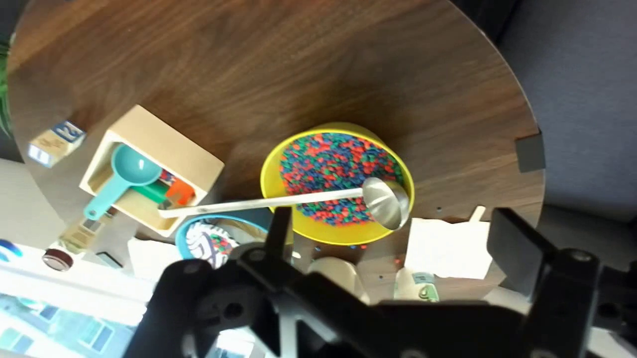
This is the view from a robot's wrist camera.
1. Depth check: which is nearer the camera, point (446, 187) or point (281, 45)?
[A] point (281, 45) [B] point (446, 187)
A
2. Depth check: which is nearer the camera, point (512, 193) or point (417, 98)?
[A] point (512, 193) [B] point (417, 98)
B
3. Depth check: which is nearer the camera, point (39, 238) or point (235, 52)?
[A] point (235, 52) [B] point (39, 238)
A
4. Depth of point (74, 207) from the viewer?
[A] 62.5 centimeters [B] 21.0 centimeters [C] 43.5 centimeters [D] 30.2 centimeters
A
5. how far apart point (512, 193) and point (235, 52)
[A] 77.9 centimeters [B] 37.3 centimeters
B
